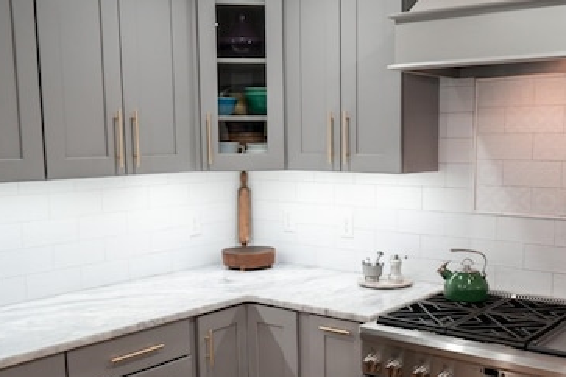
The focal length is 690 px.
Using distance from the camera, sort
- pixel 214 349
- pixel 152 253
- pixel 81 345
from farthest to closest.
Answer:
pixel 152 253
pixel 214 349
pixel 81 345

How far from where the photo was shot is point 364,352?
2548 mm

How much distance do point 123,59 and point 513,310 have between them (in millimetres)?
1881

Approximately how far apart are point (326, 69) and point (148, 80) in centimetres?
76

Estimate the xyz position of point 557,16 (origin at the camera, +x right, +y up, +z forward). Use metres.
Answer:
(0.88, 0.55, 2.16)

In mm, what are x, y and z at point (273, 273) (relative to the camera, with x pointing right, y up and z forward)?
(-44, -422, 3400)

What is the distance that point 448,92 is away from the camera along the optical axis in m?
3.02

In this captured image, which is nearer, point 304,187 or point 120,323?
point 120,323

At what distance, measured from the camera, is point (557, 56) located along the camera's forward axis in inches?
85.1

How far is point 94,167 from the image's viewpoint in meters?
2.83

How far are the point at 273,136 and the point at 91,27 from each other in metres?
0.90

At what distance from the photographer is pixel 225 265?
3.53 meters

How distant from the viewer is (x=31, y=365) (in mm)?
2259

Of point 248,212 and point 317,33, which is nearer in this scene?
point 317,33

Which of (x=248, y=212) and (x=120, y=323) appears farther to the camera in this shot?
(x=248, y=212)

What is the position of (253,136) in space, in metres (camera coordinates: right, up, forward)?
(-0.13, 0.24, 3.27)

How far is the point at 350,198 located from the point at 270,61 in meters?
0.76

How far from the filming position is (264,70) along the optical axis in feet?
10.7

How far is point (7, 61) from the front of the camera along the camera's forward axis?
2567 mm

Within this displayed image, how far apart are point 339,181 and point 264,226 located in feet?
1.82

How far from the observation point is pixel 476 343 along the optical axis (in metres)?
2.28

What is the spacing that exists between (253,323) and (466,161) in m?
1.17

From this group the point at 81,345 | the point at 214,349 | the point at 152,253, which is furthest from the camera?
the point at 152,253
